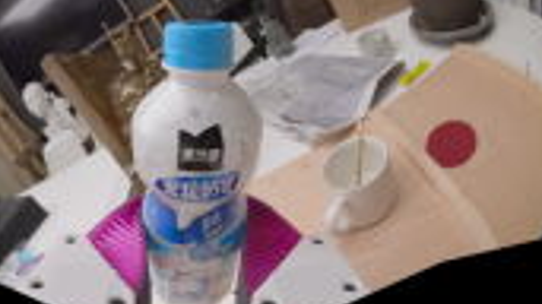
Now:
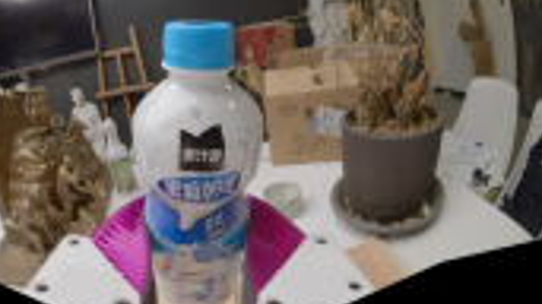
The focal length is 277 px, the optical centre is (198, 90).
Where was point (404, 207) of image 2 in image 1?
[468, 14]
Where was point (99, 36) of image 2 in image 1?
[127, 5]
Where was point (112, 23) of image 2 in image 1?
out of view
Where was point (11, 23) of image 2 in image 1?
[37, 31]
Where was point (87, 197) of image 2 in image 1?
hidden
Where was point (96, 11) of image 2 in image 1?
out of view
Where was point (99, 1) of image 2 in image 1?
out of view
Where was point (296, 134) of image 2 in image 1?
out of view
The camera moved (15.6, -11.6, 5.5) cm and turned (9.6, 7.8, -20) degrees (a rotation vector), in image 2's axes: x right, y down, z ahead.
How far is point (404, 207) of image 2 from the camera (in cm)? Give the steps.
Same point in image 1: (468, 14)
Lens distortion: too large to triangulate
Estimated depth ~ 36.6 cm
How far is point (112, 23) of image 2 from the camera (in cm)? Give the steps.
Same point in image 1: out of view, so can't triangulate
Estimated depth ~ 233.2 cm
